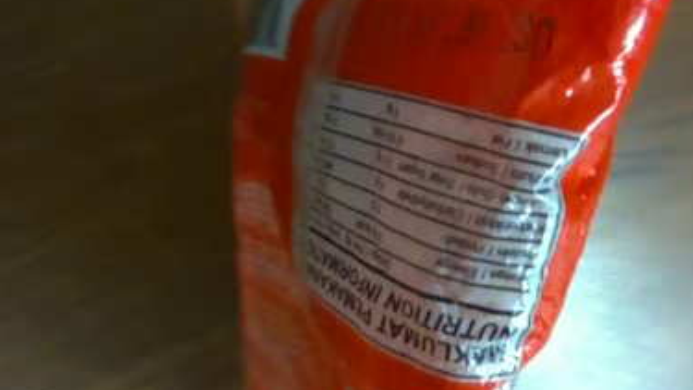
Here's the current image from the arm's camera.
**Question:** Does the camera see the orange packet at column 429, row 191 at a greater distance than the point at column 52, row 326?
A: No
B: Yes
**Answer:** A

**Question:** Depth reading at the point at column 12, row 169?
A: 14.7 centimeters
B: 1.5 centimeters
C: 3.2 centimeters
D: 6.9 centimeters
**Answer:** A

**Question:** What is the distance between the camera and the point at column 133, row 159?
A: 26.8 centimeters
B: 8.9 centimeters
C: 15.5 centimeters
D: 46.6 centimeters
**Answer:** C

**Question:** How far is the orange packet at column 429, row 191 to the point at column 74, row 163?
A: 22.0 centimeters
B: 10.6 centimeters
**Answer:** B

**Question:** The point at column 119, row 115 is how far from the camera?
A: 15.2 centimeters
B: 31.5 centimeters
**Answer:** A

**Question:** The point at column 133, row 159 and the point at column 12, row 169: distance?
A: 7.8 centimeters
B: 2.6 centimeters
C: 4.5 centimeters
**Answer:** B

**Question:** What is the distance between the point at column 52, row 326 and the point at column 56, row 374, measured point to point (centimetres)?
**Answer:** 1.3 centimeters

